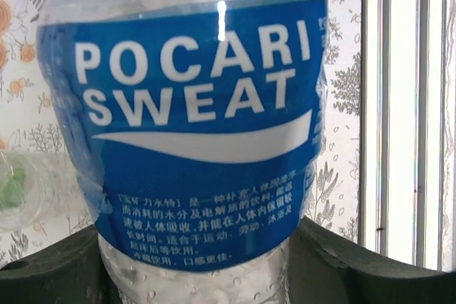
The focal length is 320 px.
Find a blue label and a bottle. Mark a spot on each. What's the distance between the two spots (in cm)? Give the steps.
Blue label: pixel (190, 114), depth: about 5.6 cm
Bottle: pixel (182, 74), depth: about 5.3 cm
Offset in the image plane: about 0.6 cm
Depth offset = 5.6 - 5.3 = 0.3 cm
Total distance = sqrt(offset in the image plane^2 + depth offset^2) = sqrt(0.6^2 + 0.3^2) = 0.7 cm
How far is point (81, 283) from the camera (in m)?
0.076
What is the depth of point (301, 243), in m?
0.100
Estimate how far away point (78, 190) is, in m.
0.330
